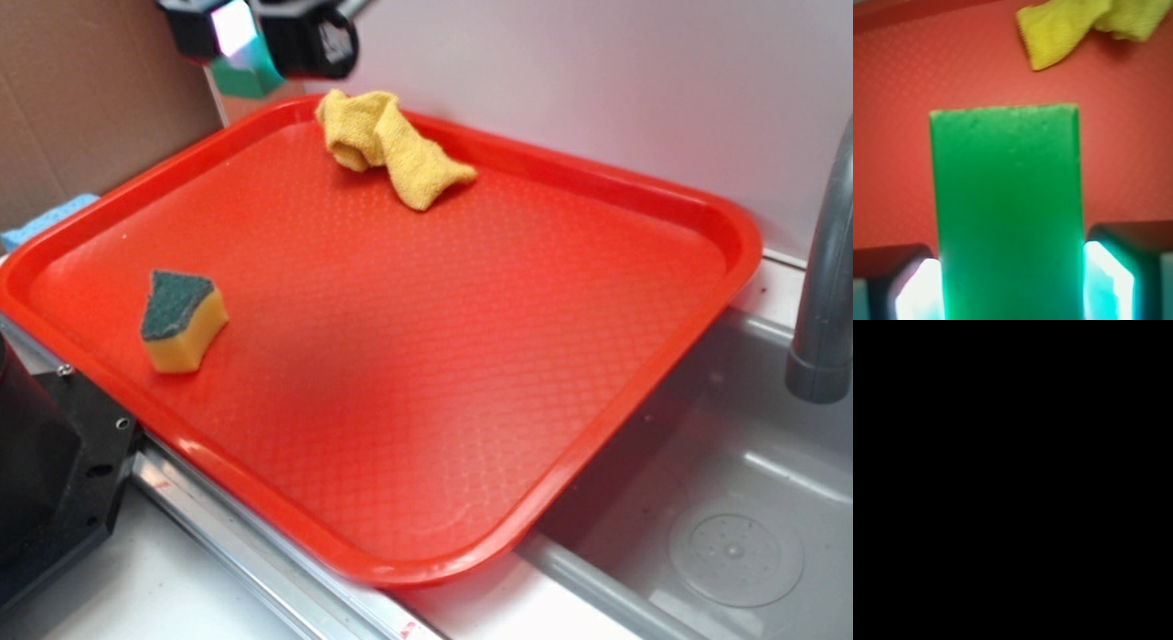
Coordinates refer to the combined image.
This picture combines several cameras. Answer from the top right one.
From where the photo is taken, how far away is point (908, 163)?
0.21 m

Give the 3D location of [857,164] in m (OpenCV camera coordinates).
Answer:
(-0.135, 0.004, 0.215)

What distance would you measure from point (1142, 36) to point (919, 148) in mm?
189

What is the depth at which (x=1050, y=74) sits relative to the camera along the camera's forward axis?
0.696 ft

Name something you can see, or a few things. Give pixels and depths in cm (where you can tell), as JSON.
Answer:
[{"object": "green block", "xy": [1005, 222]}, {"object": "red tray", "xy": [879, 98], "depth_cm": 21.5}]

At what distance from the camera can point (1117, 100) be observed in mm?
211

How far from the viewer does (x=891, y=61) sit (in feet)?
0.71

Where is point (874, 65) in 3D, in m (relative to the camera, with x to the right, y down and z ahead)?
(-0.119, -0.082, 0.217)

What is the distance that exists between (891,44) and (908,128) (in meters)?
0.08

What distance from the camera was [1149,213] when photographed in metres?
0.21

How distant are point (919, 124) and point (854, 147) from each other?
0.202ft

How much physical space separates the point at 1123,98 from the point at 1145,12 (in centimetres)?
6.6

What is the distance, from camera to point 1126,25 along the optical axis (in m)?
0.17

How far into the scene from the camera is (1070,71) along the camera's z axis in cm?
21.2

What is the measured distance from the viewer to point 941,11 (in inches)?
8.45
